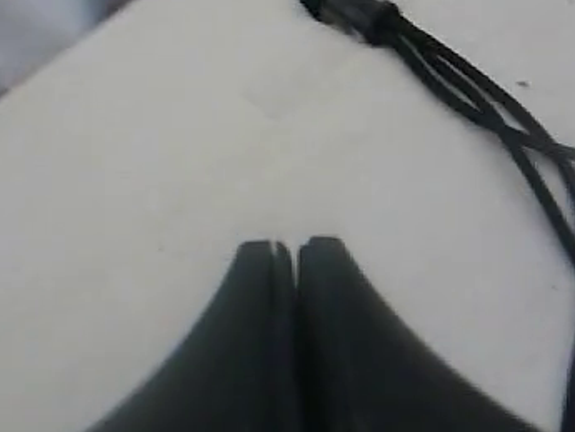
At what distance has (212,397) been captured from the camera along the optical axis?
0.077 metres

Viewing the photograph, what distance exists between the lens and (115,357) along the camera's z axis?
1.317 feet

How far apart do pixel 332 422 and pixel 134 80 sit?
0.421 metres

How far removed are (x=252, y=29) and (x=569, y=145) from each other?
190mm

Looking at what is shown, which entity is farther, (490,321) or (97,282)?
(97,282)

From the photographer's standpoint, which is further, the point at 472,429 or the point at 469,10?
the point at 469,10

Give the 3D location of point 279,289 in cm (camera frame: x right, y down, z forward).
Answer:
(-0.1, 0.9, 10.1)

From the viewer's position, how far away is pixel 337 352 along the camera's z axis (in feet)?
0.284

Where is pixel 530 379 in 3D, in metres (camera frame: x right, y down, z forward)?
(0.101, 0.067, 0.353)

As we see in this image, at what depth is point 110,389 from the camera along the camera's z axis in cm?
39.6

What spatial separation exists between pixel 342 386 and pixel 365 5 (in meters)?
0.385

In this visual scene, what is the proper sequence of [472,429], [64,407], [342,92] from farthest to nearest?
1. [342,92]
2. [64,407]
3. [472,429]

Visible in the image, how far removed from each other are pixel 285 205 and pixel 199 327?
0.324 metres

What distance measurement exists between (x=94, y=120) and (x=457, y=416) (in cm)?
42.0

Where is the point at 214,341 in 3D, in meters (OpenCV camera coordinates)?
(-0.008, 0.013, 0.089)

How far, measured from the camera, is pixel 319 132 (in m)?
0.430

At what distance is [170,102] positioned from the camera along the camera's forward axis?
1.515 ft

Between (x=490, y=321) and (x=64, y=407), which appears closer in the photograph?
(x=490, y=321)

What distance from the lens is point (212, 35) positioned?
1.562 ft

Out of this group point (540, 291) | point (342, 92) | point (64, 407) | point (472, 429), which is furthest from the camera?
point (342, 92)

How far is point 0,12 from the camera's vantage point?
1.485 ft

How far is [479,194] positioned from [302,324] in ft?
1.000

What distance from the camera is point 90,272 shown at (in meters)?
0.425
